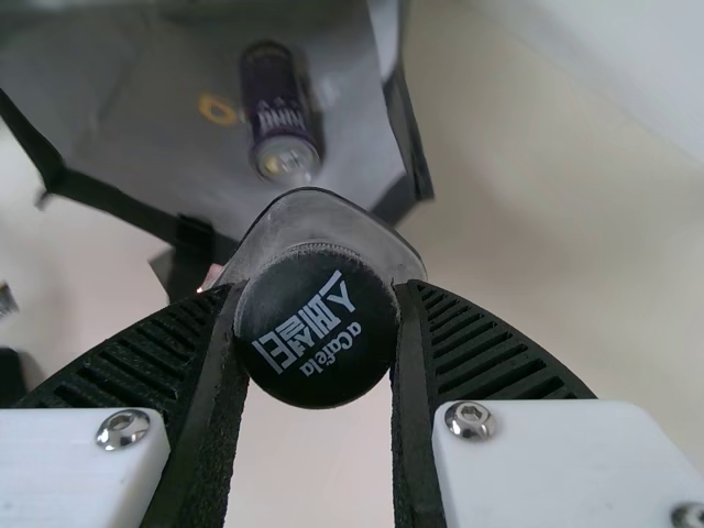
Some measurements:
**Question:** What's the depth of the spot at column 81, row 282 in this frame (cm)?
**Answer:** 40.1 centimeters.

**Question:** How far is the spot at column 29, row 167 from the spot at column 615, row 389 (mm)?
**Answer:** Roughly 598 millimeters.

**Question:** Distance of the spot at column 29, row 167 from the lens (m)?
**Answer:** Depth: 0.464 meters.

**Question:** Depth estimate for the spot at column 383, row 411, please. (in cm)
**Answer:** It's 32.6 centimeters away.

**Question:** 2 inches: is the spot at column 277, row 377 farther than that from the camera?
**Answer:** Yes

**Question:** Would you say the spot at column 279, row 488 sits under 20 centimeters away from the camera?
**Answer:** No

